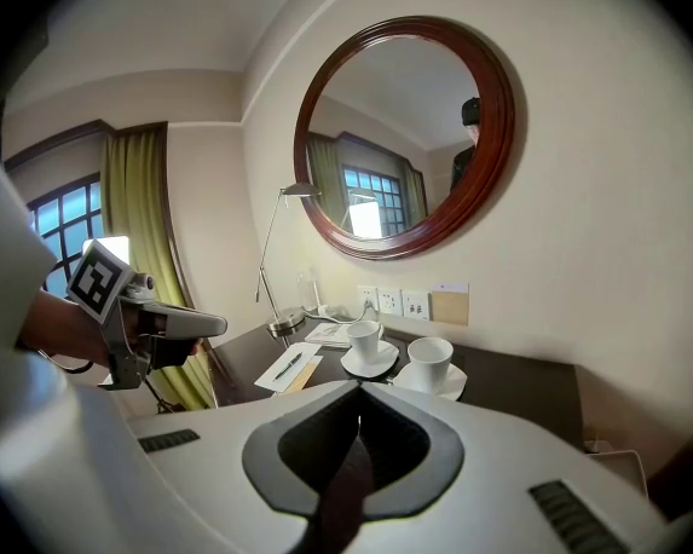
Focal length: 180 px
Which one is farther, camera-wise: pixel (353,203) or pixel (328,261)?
pixel (328,261)

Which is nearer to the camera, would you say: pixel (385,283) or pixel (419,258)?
pixel (419,258)

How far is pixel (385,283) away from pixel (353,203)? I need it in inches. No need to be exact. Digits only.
11

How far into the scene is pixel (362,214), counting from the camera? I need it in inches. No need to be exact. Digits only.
22

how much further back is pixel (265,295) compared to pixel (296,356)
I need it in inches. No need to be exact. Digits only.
34

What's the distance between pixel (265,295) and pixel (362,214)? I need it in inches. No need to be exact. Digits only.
45

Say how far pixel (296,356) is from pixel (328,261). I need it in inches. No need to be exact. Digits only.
16

